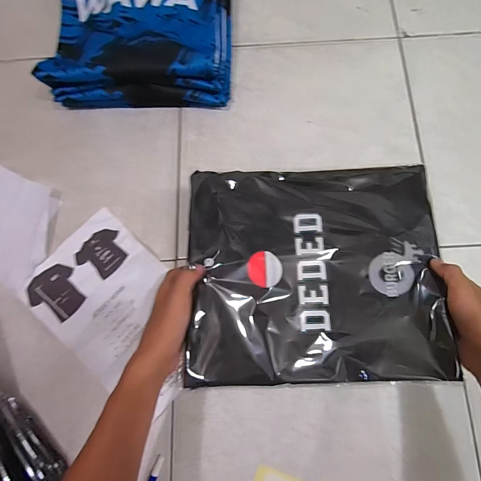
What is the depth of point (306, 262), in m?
0.398
